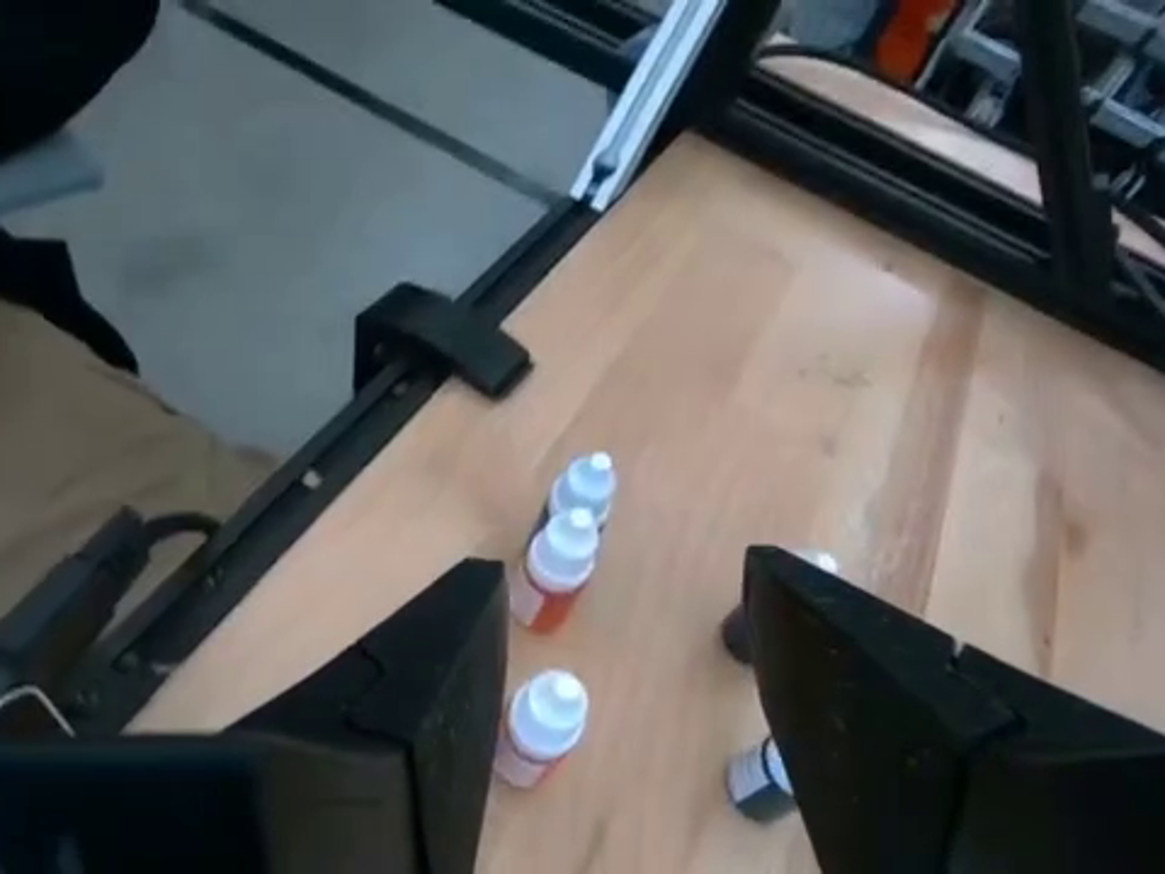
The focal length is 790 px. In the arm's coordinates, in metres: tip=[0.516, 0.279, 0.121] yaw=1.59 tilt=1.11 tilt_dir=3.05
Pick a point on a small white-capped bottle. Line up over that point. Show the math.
Small white-capped bottle: at (552, 574)
Spot straight below the gripper: (490, 828)
Offset right in the image ~ 0.008 m
Offset up in the image ~ 0.054 m
Image right, in the arm's axes = (cos(yaw), sin(yaw)) = (cos(1.59), sin(1.59)) = (-0.019, 1.000)
Image up, in the arm's axes = (-sin(yaw), cos(yaw)) = (-1.000, -0.019)
Move = offset right * image right + offset up * image up = 0.008 * (-0.019, 1.000) + 0.054 * (-1.000, -0.019) = (-0.054, 0.007) m
New position = tip + move = (0.516, 0.279) + (-0.054, 0.007) = (0.462, 0.286) m
Distance to move = sqrt((-0.054)**2 + 0.007**2) = 0.054 m
Lined up already (within 0.02 m)? 0.054 >= 0.02, so no
